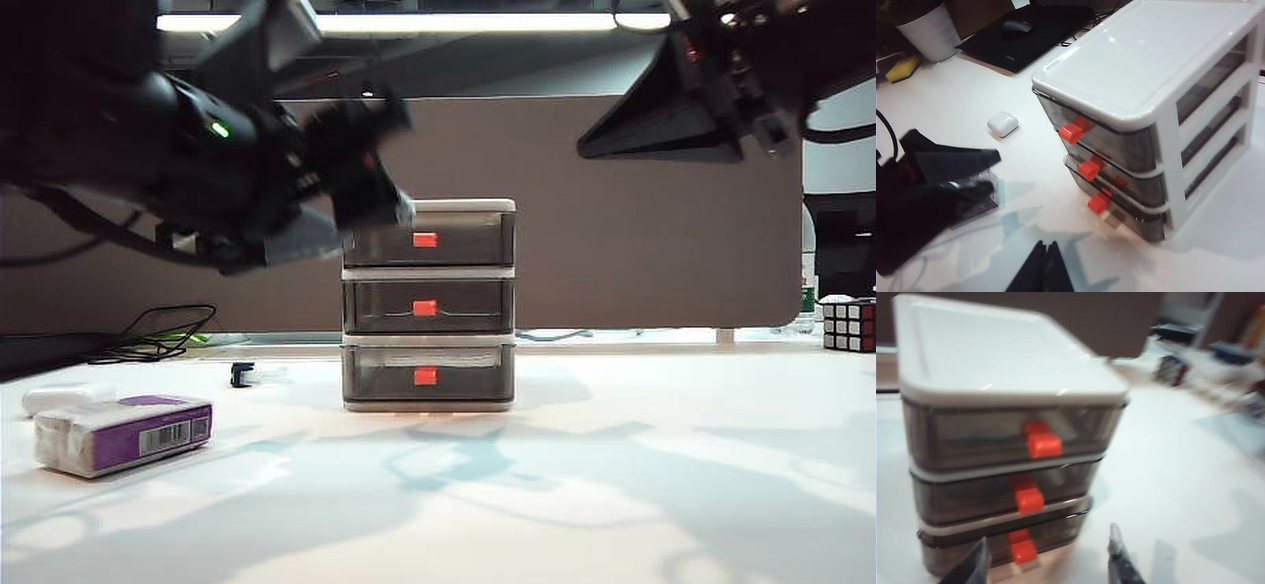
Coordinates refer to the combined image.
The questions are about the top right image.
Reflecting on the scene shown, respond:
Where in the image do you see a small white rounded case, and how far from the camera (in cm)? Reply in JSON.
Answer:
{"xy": [1003, 124], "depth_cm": 47.3}

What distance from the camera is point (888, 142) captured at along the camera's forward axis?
0.59 m

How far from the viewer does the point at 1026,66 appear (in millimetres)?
649

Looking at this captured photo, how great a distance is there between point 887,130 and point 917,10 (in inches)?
14.62

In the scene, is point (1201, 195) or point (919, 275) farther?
point (919, 275)

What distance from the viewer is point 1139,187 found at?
0.735ft

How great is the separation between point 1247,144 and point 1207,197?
3.12 inches

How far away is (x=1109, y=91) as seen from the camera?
8.00 inches

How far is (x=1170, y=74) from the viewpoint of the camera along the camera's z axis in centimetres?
19.3

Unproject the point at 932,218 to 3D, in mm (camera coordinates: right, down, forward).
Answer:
(-97, 50, 190)

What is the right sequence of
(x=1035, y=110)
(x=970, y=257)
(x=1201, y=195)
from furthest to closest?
(x=1035, y=110) → (x=970, y=257) → (x=1201, y=195)

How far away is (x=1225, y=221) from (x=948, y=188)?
0.821ft

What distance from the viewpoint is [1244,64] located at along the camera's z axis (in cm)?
23.8

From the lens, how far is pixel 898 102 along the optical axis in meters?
0.73

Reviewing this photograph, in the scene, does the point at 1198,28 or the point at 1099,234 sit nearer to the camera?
the point at 1198,28

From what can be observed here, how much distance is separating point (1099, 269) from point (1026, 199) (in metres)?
0.14

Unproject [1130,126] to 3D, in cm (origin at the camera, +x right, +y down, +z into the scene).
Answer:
(3.6, -1.2, 17.4)

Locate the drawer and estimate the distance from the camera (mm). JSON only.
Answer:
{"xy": [1150, 102], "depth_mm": 178}

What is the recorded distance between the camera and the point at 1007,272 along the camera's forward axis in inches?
11.89
